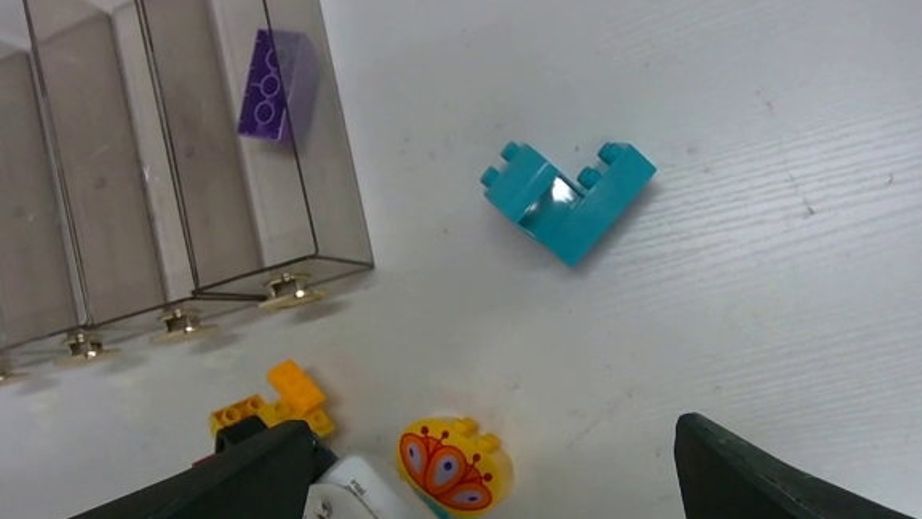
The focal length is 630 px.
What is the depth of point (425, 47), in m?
0.363
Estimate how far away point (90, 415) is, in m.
0.445
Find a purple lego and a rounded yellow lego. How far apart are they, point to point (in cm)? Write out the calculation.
Purple lego: pixel (282, 83), depth ~ 36.2 cm
Rounded yellow lego: pixel (456, 463), depth ~ 33.4 cm
Offset in the image plane ~ 23.8 cm
Depth offset = 36.2 - 33.4 = 2.8 cm
Distance = sqrt(offset in the image plane**2 + depth offset**2) = sqrt(23.8**2 + 2.8**2) = 24.0 cm
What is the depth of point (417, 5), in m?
0.363
